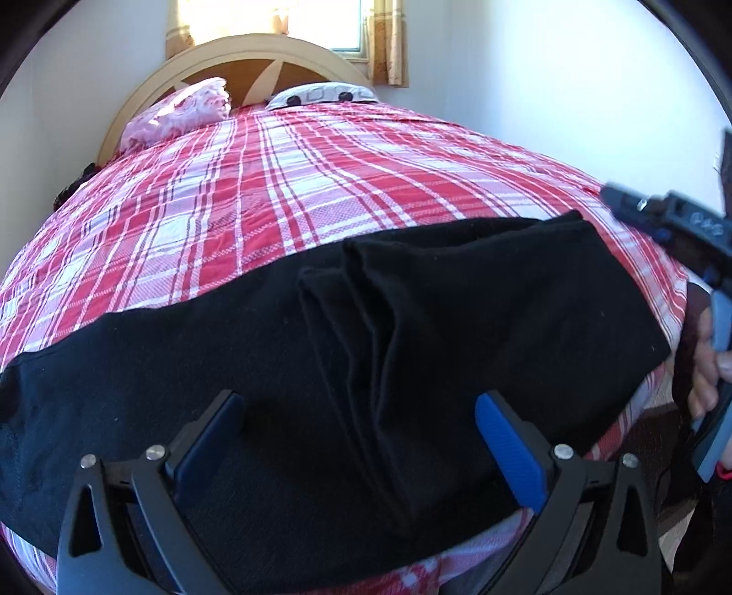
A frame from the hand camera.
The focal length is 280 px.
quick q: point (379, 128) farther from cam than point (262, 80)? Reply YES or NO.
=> NO
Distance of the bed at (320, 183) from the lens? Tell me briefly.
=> Seen from the camera, the bed at (320, 183) lies at a depth of 26.3 cm.
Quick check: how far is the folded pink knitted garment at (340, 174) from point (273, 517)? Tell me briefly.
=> This photo doesn't show any folded pink knitted garment.
